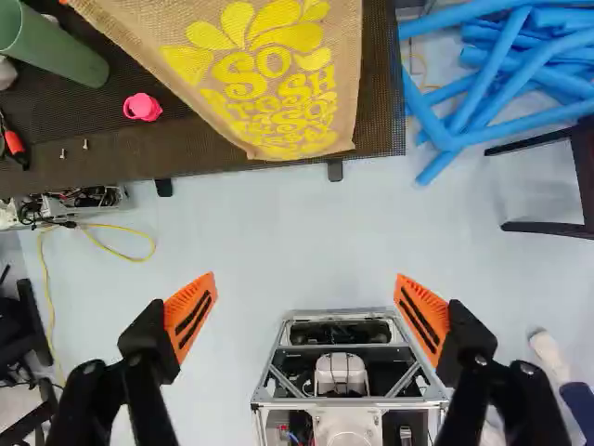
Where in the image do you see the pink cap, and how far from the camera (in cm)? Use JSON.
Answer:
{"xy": [142, 107], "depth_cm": 44.0}

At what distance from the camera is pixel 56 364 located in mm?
1369

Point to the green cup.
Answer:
[56, 45]

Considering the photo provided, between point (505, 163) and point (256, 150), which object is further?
point (505, 163)

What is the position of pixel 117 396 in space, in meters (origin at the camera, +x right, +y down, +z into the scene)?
(-0.093, 0.081, 0.107)

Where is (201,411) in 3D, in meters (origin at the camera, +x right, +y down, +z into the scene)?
(-0.609, 1.053, 1.292)

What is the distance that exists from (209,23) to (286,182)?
0.94m

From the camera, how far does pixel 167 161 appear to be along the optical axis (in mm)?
480

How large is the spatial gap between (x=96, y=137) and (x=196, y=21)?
1.675ft

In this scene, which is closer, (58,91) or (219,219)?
(58,91)

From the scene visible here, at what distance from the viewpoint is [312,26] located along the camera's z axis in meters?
0.18

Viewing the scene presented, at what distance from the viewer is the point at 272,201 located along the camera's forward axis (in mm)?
1121

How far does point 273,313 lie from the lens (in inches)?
46.68

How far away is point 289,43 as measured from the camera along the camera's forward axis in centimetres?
19.3

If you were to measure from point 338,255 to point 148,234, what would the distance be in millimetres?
1027

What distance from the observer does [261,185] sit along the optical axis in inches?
43.94

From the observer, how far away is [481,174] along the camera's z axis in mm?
1013

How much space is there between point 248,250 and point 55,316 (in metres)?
1.33

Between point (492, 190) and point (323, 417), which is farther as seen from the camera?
point (492, 190)
